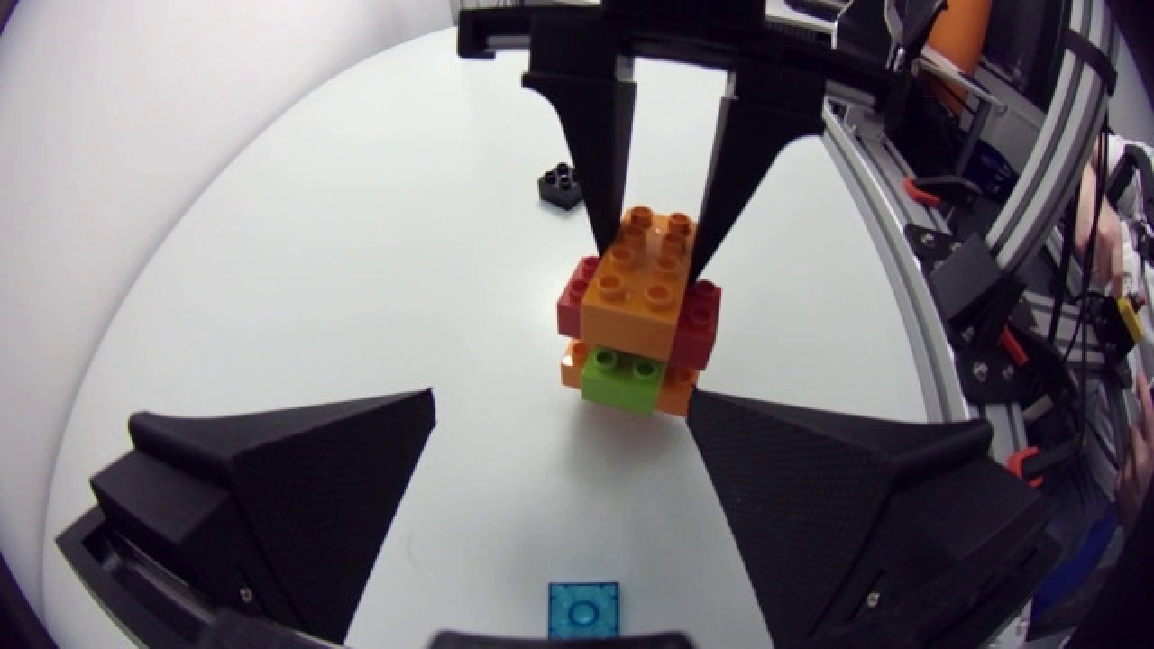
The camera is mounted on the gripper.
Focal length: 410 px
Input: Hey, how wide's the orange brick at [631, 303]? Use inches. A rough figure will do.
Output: I'd estimate 1 in.
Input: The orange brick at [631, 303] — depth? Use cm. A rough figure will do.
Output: Somewhere near 13 cm.
